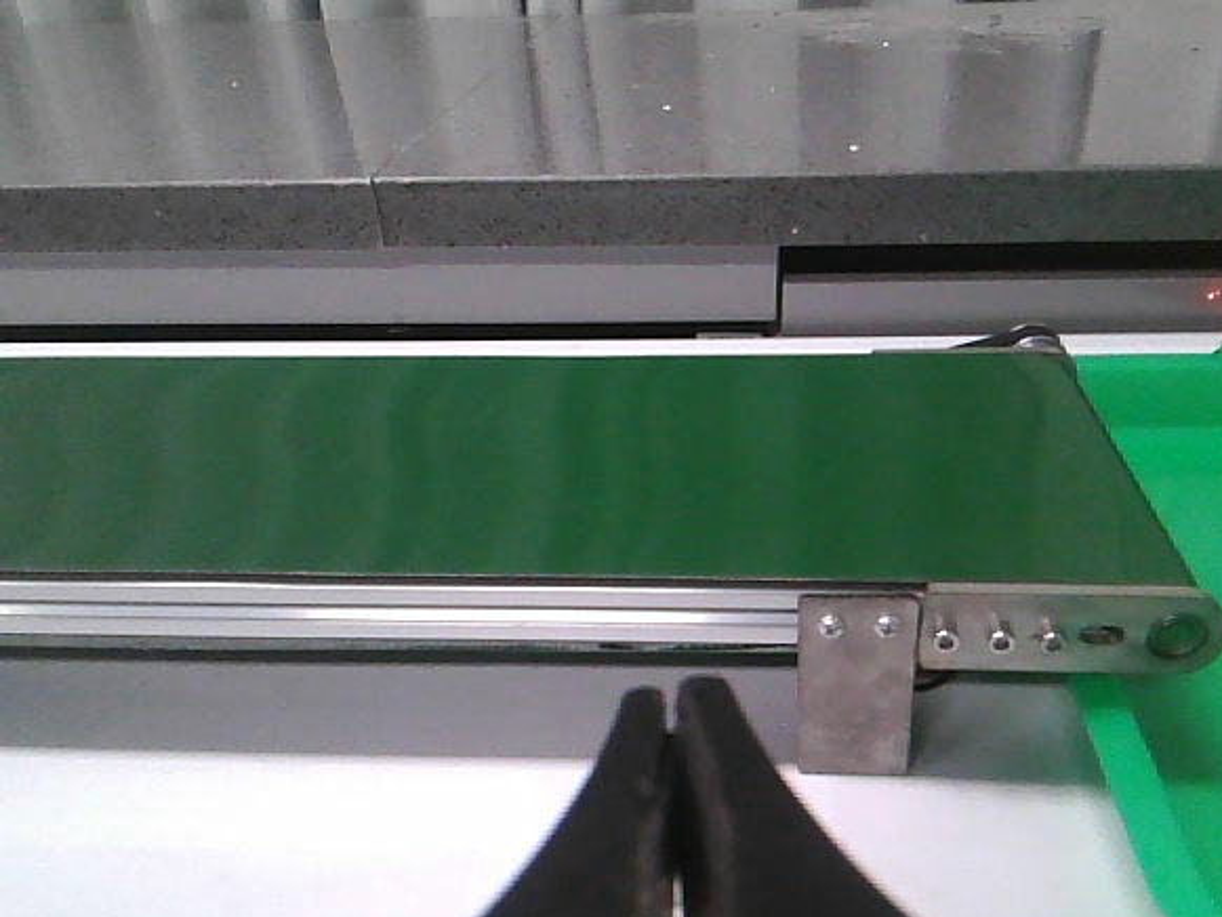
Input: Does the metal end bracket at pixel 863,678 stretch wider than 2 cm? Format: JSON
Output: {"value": true}
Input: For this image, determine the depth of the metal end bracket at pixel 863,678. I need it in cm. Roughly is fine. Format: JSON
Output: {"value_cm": 30}
